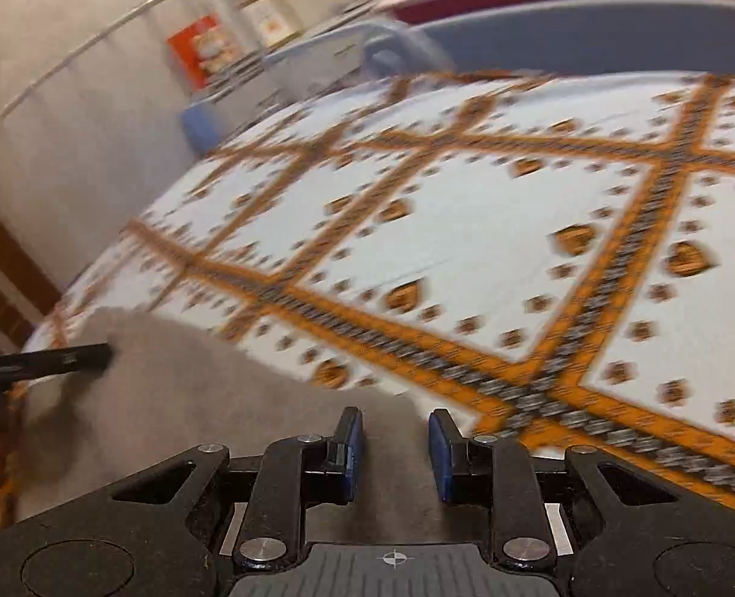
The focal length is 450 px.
- depth reading for point (179, 496): 6.7 cm
- distance between point (664, 206) and point (215, 492): 22.3 cm
- estimated depth of point (538, 296): 18.4 cm
- distant one of point (671, 430), point (241, 200): point (241, 200)
- distance camera to point (215, 492): 7.6 cm
- point (664, 206) or point (597, 452) nearer camera: point (597, 452)
- range point (538, 296) to point (241, 200): 35.6 cm
